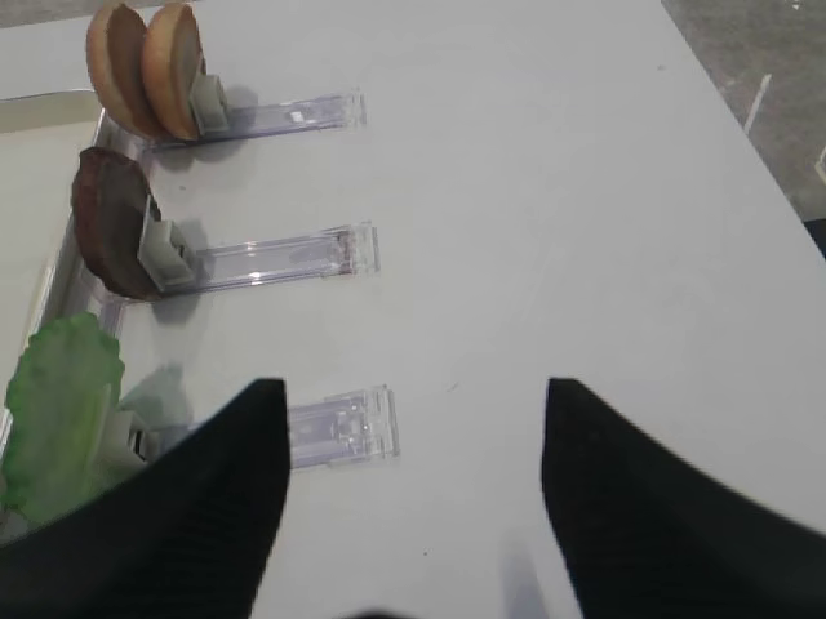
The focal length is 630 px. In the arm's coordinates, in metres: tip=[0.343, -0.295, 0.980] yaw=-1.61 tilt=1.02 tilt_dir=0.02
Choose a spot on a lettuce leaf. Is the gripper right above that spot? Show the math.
Lettuce leaf: pixel (58, 401)
Where the gripper would land: (458, 617)
Offset right in the image ≈ -0.169 m
Offset up in the image ≈ 0.075 m
Image right, in the arm's axes = (cos(yaw), sin(yaw)) = (cos(-1.61), sin(-1.61)) = (-0.039, -0.999)
Image up, in the arm's axes = (-sin(yaw), cos(yaw)) = (0.999, -0.039)
Move = offset right · image right + offset up · image up = -0.169 · (-0.039, -0.999) + 0.075 · (0.999, -0.039) = (0.082, 0.166) m
New position = tip + move = (0.343, -0.295) + (0.082, 0.166) = (0.425, -0.129) m
Distance to move = √(0.082² + 0.166²) = 0.185 m
Lined up (within 0.02 m)? 0.185 ≥ 0.02, so no
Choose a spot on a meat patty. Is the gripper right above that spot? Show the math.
Meat patty: pixel (110, 219)
Where the gripper would land: (458, 617)
Offset right in the image ≈ -0.180 m
Offset up in the image ≈ 0.187 m
Image right, in the arm's axes = (cos(yaw), sin(yaw)) = (cos(-1.61), sin(-1.61)) = (-0.039, -0.999)
Image up, in the arm's axes = (-sin(yaw), cos(yaw)) = (0.999, -0.039)
Move = offset right · image right + offset up · image up = -0.180 · (-0.039, -0.999) + 0.187 · (0.999, -0.039) = (0.194, 0.173) m
New position = tip + move = (0.343, -0.295) + (0.194, 0.173) = (0.537, -0.122) m
Distance to move = √(0.194² + 0.173²) = 0.260 m
Lined up (within 0.02 m)? 0.260 ≥ 0.02, so no
